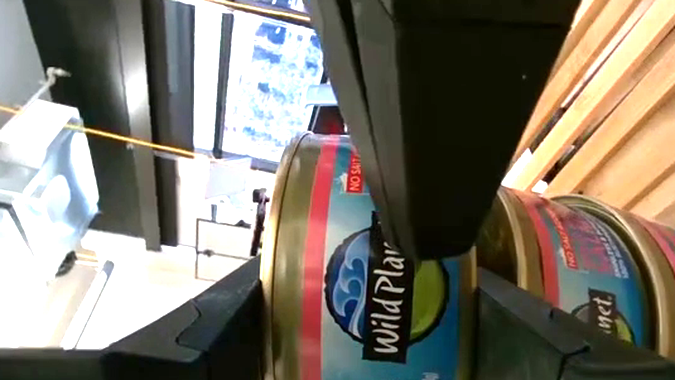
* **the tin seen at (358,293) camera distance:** 0.3ft
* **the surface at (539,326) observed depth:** 0.2ft
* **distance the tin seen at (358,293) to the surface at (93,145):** 14.2ft
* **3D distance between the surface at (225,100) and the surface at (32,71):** 5.1ft
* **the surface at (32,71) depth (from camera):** 10.6ft
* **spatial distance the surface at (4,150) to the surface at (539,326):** 12.8ft
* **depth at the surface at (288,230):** 0.3ft
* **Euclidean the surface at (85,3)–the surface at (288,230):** 12.3ft
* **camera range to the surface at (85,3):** 9.8ft
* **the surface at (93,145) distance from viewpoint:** 12.2ft
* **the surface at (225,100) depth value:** 11.4ft
